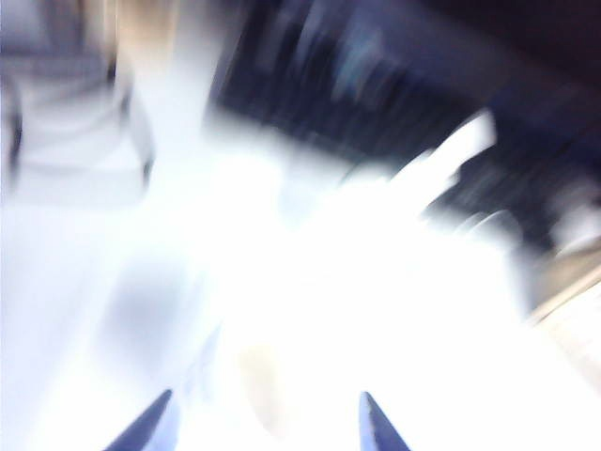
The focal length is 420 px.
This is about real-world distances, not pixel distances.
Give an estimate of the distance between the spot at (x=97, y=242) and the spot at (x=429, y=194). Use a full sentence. As the crow flies, the spot at (x=97, y=242) to the spot at (x=429, y=194) is 22.7cm.
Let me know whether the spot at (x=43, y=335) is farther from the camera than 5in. Yes.
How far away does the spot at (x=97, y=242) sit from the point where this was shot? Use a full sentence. The distance from the camera to the spot at (x=97, y=242) is 28.8cm.
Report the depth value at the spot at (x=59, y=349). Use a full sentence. The range from the camera to the spot at (x=59, y=349) is 24.7cm.
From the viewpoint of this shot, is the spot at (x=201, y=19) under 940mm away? Yes.
